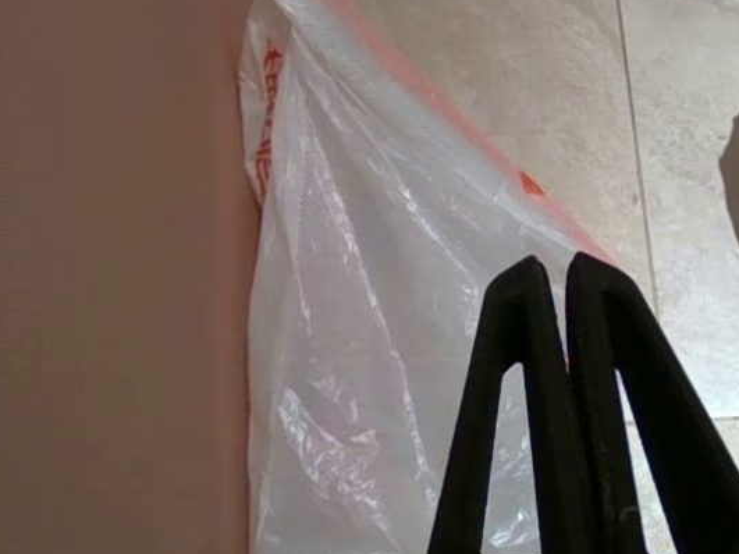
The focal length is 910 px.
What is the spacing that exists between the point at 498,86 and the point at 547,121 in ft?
0.178

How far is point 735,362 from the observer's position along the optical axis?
69.7 centimetres

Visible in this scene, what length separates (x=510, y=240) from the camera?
2.008ft

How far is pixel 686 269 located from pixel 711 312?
4.1 centimetres

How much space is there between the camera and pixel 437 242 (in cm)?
53.9

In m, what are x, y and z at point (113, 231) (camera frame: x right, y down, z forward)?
(-0.097, -0.017, 0.364)

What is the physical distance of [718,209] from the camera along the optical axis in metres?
0.748

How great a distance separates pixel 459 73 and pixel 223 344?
416 mm

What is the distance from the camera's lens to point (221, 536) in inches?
18.60

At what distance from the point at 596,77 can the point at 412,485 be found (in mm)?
447

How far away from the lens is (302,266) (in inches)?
20.49

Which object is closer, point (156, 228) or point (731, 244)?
point (156, 228)

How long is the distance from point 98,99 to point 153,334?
98 millimetres

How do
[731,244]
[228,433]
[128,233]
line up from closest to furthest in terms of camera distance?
[128,233] → [228,433] → [731,244]

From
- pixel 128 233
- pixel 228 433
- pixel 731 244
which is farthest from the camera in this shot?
pixel 731 244

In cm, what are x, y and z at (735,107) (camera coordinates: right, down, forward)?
(32.3, -15.0, 78.7)

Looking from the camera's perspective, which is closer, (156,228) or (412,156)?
(156,228)

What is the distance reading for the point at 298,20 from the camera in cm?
52.8

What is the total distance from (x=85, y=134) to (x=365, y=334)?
0.221 m

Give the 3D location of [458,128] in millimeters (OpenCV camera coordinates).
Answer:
(59, -98, 611)

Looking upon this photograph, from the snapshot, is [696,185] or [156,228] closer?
[156,228]

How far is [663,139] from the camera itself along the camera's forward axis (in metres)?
0.776

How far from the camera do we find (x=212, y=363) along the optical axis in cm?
47.6
